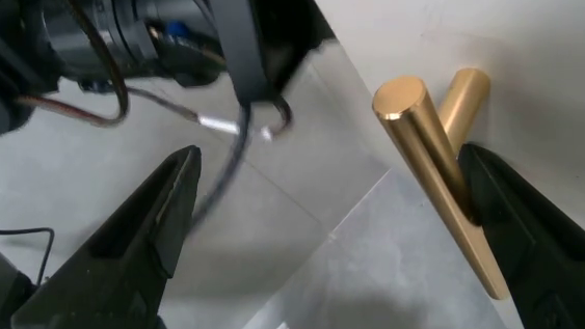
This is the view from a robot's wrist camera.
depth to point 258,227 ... 75.4 centimetres.
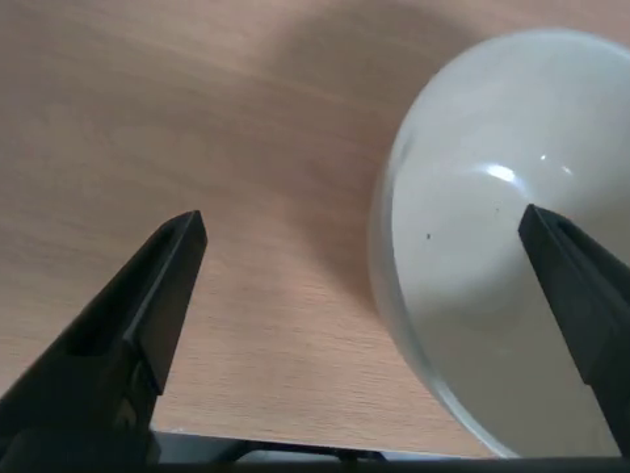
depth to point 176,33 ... 13.8 centimetres.
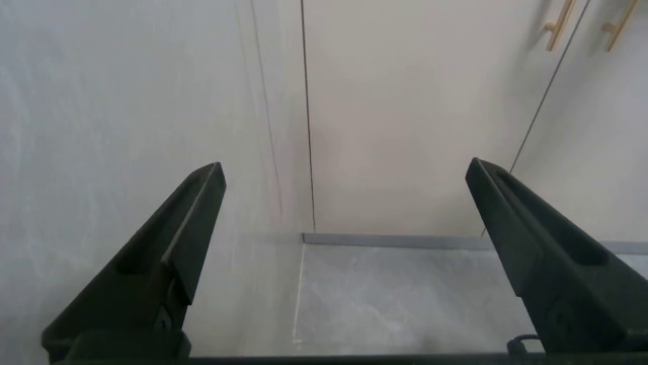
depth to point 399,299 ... 77.5 centimetres.
